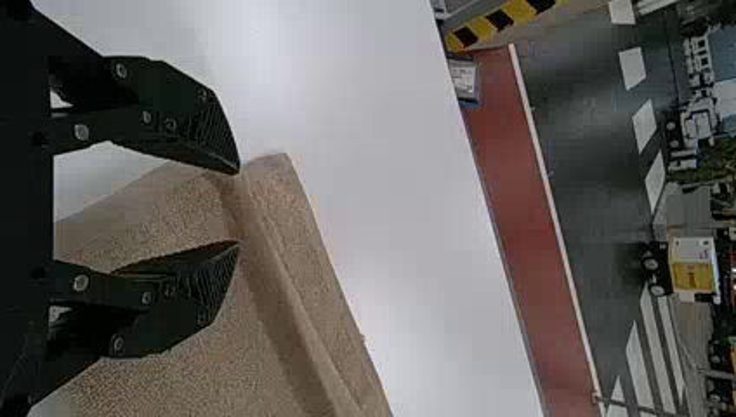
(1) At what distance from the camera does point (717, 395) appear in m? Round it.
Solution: 6.3m.
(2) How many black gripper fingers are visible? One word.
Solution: Two
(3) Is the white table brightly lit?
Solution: Yes, the white surface is brightly lit, with soft glare on it.
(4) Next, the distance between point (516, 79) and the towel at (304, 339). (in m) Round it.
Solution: 2.8m.
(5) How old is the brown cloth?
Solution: The photo can't show how old the cloth is.
